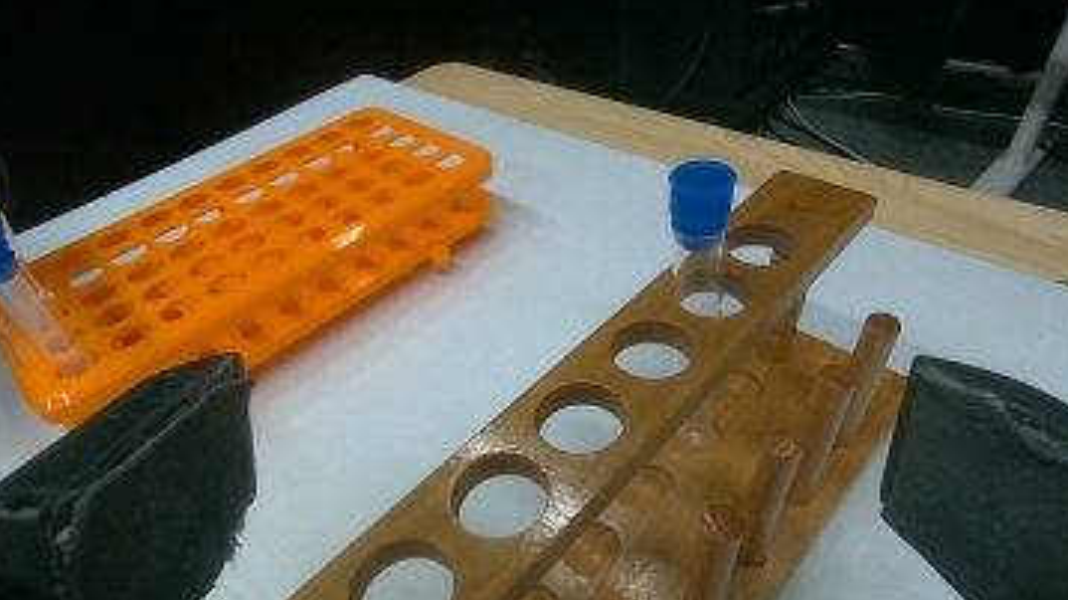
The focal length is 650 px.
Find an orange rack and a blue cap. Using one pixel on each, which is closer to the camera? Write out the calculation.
Orange rack: at (249, 261), depth ~ 30.4 cm
Blue cap: at (699, 180), depth ~ 16.3 cm
Comparison: 16.3 < 30.4
Closer: blue cap
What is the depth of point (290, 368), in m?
0.319
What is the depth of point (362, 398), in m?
0.298
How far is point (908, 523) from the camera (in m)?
0.082
